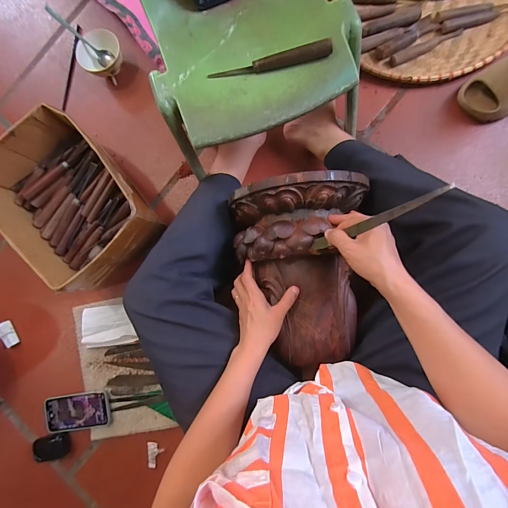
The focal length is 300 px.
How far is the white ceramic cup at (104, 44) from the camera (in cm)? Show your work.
Edges: (101, 28), (101, 76)
Real size across the line of sight ≈ 12.1 cm
Size in the image = 76 − 28 = 48 px
Distance = focal length × real size ÷ size in the image = 300 × 12.1 ÷ 48 = 75.6 cm
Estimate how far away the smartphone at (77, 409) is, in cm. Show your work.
Edges: (45, 417), (110, 407)
Real size across the line of sight ≈ 15.4 cm
Size in the image = √((110 − 45)² + (417 − 407)²) = 66 px
Distance = focal length × real size ÷ size in the image = 300 × 15.4 ÷ 66 = 70.0 cm
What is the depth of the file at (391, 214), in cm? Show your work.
Edges: (311, 247), (455, 187)
Real size across the line of sight ≈ 19.5 cm
Size in the image = √((455 − 311)² + (247 − 187)²) = 156 px
Distance = focal length × real size ÷ size in the image = 300 × 19.5 ÷ 156 = 37.5 cm
